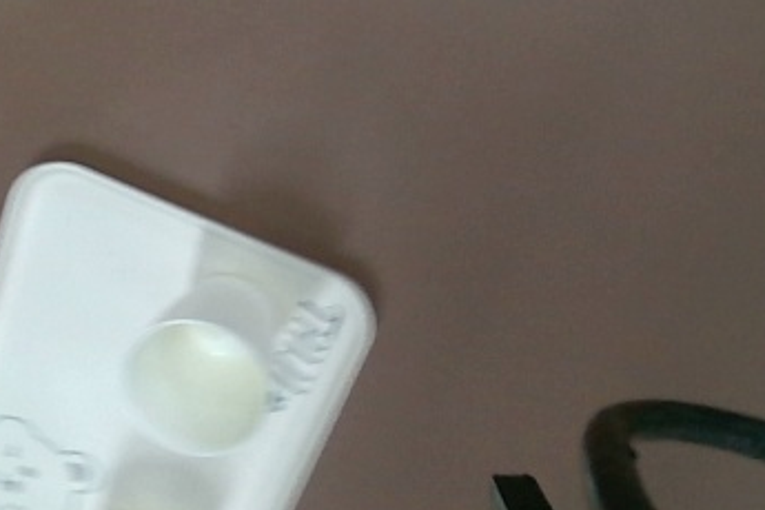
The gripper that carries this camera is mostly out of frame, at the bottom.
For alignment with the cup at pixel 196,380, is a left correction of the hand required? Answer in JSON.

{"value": true}

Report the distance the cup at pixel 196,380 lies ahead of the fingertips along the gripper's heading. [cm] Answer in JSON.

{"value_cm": 30}

